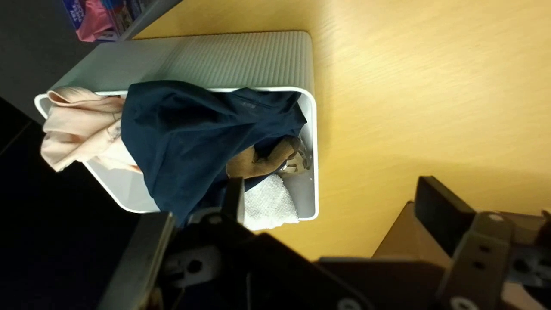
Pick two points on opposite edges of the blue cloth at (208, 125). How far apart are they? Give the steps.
True size ≈ 19.4 cm
Edges: (137, 165), (269, 92)
Size in pixels = sqrt((269 - 137)^2 + (165 - 92)^2) = 151 px
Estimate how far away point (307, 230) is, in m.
0.905
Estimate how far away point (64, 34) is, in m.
1.395
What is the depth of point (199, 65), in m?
0.416
